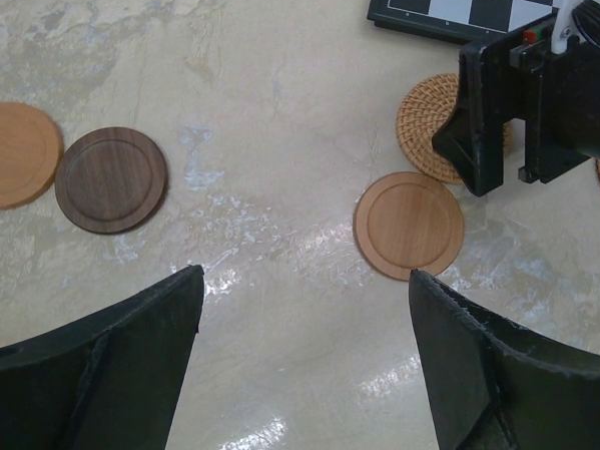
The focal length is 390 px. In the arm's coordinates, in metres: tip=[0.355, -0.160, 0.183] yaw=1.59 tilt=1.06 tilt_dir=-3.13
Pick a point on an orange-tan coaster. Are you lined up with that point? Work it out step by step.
Orange-tan coaster: at (30, 136)
Where the gripper would land if it went straight down: (312, 288)
Offset right in the picture ≈ -0.233 m
Offset up in the picture ≈ 0.121 m
Picture right, in the arm's axes = (cos(yaw), sin(yaw)) = (cos(1.59), sin(1.59)) = (-0.019, 1.000)
Picture up, in the arm's axes = (-sin(yaw), cos(yaw)) = (-1.000, -0.019)
Move = offset right × picture right + offset up × picture up = -0.233 × (-0.019, 1.000) + 0.121 × (-1.000, -0.019) = (-0.117, -0.235) m
Goal = tip + move = (0.355, -0.160) + (-0.117, -0.235) = (0.238, -0.395) m
Distance to move = √((-0.117)² + (-0.235)²) = 0.263 m
Lined up (within 0.02 m)? 0.263 ≥ 0.02, so no
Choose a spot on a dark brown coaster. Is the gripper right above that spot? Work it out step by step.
Dark brown coaster: at (112, 171)
Where the gripper would land if it went straight down: (312, 288)
Offset right in the picture ≈ -0.163 m
Offset up in the picture ≈ 0.092 m
Picture right, in the arm's axes = (cos(yaw), sin(yaw)) = (cos(1.59), sin(1.59)) = (-0.019, 1.000)
Picture up, in the arm's axes = (-sin(yaw), cos(yaw)) = (-1.000, -0.019)
Move = offset right × picture right + offset up × picture up = -0.163 × (-0.019, 1.000) + 0.092 × (-1.000, -0.019) = (-0.089, -0.165) m
Goal = tip + move = (0.355, -0.160) + (-0.089, -0.165) = (0.266, -0.325) m
Distance to move = √((-0.089)² + (-0.165)²) = 0.187 m
Lined up (within 0.02 m)? 0.187 ≥ 0.02, so no
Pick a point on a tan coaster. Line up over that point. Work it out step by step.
Tan coaster: at (426, 108)
Where the gripper would land if it went straight down: (312, 288)
Offset right in the picture ≈ 0.097 m
Offset up in the picture ≈ 0.151 m
Picture right, in the arm's axes = (cos(yaw), sin(yaw)) = (cos(1.59), sin(1.59)) = (-0.019, 1.000)
Picture up, in the arm's axes = (-sin(yaw), cos(yaw)) = (-1.000, -0.019)
Move = offset right × picture right + offset up × picture up = 0.097 × (-0.019, 1.000) + 0.151 × (-1.000, -0.019) = (-0.153, 0.094) m
Goal = tip + move = (0.355, -0.160) + (-0.153, 0.094) = (0.202, -0.066) m
Distance to move = √((-0.153)² + 0.094²) = 0.180 m
Already lined up (within 0.02 m)? 0.180 ≥ 0.02, so no
